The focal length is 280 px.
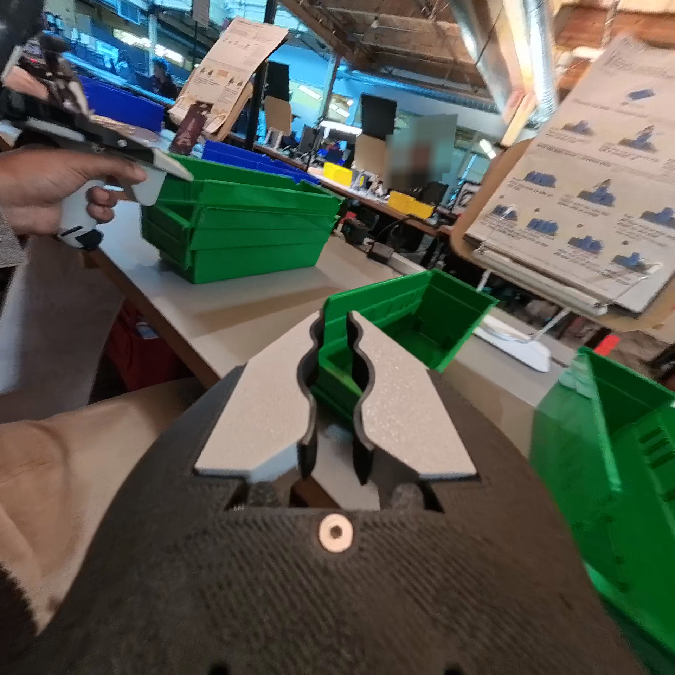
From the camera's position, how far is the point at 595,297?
0.439 m

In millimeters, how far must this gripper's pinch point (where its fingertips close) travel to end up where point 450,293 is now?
334

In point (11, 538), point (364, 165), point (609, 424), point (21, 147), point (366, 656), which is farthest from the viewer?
point (364, 165)

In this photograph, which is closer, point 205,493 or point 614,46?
point 205,493

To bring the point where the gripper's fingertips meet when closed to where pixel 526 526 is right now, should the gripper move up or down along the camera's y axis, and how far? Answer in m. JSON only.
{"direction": "down", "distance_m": 0.051}

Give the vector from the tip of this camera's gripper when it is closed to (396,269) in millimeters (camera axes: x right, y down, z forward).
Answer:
(157, -166, 600)

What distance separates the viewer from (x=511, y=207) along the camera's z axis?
1.632 feet

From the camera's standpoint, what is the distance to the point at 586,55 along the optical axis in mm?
3822

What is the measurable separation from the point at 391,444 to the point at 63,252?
75.1 centimetres

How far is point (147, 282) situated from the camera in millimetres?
338

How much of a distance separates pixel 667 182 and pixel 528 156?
0.194 m

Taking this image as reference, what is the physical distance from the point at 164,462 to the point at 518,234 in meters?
0.589

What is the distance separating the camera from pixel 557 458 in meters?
0.240

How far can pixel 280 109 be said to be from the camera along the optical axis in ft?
7.861

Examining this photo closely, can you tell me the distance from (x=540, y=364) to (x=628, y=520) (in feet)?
1.071

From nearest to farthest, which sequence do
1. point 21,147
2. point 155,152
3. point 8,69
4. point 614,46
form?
1. point 8,69
2. point 21,147
3. point 155,152
4. point 614,46

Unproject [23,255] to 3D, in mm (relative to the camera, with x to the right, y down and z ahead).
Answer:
(-285, -74, 257)

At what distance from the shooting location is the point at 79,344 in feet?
2.221

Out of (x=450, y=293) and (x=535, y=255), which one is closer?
(x=450, y=293)

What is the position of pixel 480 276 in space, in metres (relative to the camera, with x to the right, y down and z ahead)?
(1.141, -0.487, 2.262)

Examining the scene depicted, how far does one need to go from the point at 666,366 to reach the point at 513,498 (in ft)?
18.699

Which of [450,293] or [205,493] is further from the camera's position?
[450,293]

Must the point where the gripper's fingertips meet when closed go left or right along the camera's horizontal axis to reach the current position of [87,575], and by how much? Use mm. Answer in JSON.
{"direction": "left", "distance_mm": 42}

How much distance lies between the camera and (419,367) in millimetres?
95

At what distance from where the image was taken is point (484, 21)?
10.730ft

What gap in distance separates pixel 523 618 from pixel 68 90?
118.6cm

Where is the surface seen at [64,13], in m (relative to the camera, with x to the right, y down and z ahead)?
(-3.956, -4.706, 4.109)
